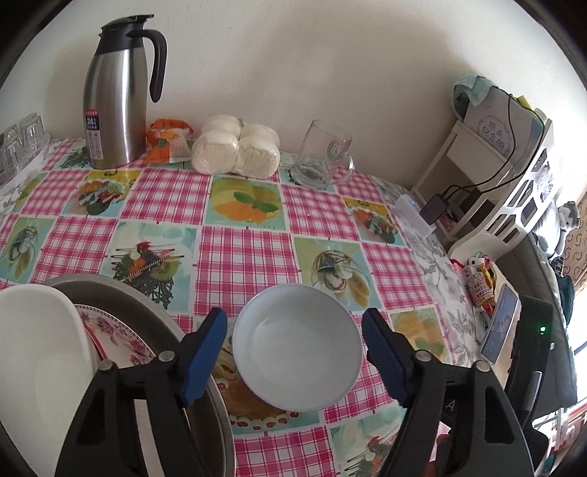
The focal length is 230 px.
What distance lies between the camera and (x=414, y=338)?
278mm

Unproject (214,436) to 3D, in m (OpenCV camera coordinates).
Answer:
(-0.052, 0.121, 0.104)

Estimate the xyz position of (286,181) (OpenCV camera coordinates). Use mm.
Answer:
(-12, -133, 409)

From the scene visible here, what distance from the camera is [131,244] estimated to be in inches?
8.86

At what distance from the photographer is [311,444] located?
0.161m

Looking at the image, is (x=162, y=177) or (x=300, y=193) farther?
(x=300, y=193)

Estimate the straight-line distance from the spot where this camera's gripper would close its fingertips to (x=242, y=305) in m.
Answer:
0.119

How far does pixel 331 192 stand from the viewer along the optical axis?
0.437 m

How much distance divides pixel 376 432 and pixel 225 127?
1.585 ft

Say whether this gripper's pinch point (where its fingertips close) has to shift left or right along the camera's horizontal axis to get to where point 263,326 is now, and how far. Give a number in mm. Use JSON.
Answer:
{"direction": "left", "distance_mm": 26}

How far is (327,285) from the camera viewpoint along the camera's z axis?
0.289m

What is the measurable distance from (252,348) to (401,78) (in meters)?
0.619

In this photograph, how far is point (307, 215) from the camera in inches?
14.03

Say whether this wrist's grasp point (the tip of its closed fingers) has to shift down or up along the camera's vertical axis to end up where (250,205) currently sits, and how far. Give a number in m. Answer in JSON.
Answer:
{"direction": "up", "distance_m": 0.106}

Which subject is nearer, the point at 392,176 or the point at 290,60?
the point at 290,60

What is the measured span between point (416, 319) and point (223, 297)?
281 mm

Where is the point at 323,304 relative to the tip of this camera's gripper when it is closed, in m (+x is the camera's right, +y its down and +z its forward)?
(0.030, 0.016, 0.082)

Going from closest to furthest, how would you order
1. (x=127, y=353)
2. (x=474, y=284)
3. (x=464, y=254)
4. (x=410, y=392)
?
(x=410, y=392), (x=127, y=353), (x=474, y=284), (x=464, y=254)

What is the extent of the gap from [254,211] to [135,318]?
227mm

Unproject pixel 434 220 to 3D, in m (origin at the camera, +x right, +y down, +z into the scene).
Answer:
(0.323, -0.073, 0.438)

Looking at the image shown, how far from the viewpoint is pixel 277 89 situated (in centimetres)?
39.3

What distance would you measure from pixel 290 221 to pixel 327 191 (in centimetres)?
14.1

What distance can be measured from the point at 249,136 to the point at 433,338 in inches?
17.50

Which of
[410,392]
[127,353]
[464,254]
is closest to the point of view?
[410,392]

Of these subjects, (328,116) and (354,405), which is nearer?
(354,405)

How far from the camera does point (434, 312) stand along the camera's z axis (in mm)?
324

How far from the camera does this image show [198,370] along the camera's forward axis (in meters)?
0.072
